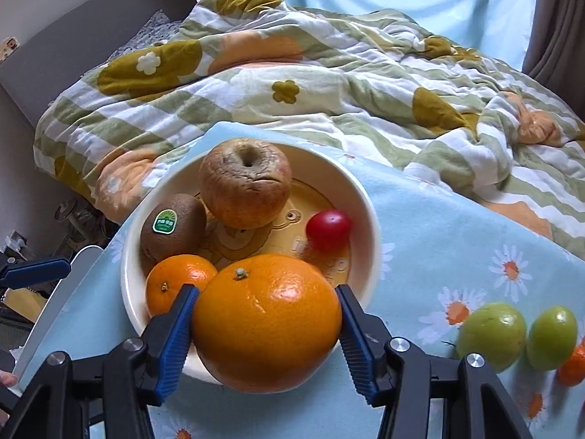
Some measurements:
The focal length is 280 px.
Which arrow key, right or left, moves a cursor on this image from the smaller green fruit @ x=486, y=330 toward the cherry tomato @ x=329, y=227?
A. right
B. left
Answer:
B.
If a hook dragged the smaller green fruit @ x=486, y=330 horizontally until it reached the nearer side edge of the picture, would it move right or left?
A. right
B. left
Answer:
A.
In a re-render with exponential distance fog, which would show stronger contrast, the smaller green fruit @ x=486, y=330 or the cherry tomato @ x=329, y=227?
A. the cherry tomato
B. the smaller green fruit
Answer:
B.
